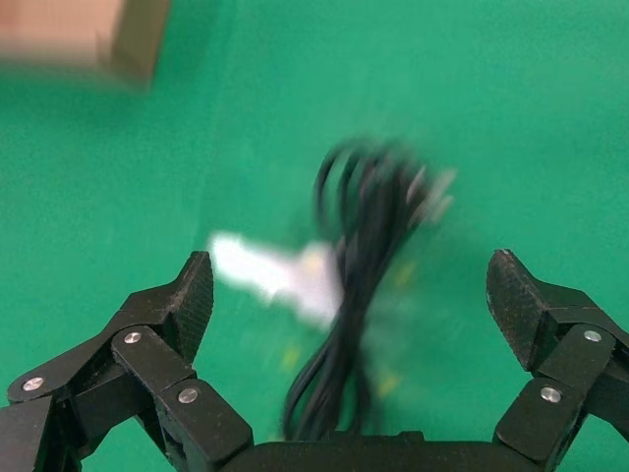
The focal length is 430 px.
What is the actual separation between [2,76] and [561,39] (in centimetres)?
42.8

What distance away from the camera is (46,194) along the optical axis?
0.338 metres

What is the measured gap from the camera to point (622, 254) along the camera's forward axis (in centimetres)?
24.1

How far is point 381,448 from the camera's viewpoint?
0.071 metres

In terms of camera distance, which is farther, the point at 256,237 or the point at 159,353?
the point at 256,237

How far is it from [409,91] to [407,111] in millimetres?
14

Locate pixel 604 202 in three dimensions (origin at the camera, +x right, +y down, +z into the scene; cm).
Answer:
(17.1, -2.0, 24.7)

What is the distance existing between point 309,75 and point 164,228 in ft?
0.491

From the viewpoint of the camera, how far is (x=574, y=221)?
0.817ft

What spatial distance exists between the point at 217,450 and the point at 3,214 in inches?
14.22

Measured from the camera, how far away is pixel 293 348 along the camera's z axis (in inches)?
10.93

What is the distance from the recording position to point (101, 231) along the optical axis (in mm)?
322

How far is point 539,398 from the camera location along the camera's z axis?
0.268 feet

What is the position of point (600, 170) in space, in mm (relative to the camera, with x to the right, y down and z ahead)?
(170, -39, 250)

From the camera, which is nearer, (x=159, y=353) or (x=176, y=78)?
(x=159, y=353)

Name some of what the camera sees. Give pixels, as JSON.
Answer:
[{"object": "cord", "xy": [358, 247]}]

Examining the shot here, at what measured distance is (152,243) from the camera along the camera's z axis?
31.1 centimetres

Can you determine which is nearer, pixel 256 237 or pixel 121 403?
pixel 121 403
